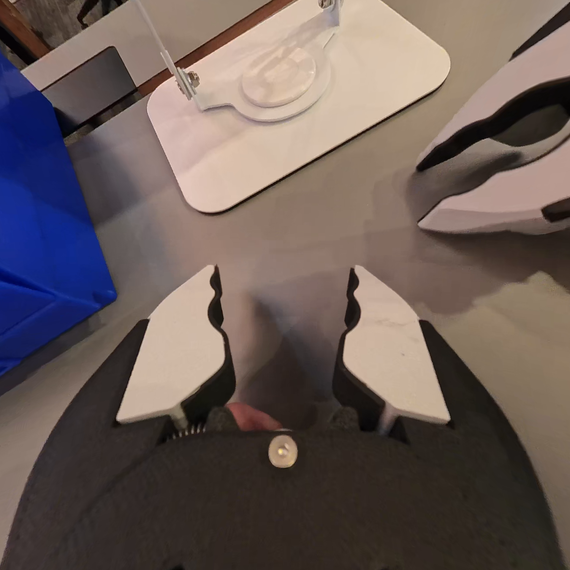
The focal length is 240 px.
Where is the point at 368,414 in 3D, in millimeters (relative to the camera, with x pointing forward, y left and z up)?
(66, -23, -36)

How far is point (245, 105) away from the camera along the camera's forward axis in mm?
199

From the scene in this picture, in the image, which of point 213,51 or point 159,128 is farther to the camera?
point 213,51

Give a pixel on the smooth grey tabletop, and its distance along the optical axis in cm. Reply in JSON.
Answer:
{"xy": [278, 233], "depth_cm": 17.0}

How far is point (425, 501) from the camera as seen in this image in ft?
0.140

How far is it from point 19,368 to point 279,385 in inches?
7.93

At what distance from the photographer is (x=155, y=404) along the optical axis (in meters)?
0.061

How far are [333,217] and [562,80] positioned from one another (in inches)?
4.40

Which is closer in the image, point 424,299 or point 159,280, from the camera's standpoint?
point 424,299

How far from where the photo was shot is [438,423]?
58 mm

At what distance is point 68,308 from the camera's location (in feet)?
0.448

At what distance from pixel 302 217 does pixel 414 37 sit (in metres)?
0.175

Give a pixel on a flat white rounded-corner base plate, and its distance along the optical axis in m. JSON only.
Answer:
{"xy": [309, 130], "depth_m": 0.185}

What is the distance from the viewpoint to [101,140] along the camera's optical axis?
23.4 cm

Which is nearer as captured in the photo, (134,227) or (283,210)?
(283,210)

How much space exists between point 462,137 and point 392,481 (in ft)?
0.548

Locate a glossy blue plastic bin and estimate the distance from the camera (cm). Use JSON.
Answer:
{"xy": [45, 215], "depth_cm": 15.4}

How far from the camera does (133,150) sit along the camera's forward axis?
223mm

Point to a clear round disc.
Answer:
(278, 81)

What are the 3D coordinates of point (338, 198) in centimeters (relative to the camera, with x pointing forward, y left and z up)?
(16.9, -3.8, 6.1)

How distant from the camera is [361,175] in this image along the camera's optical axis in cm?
17.0
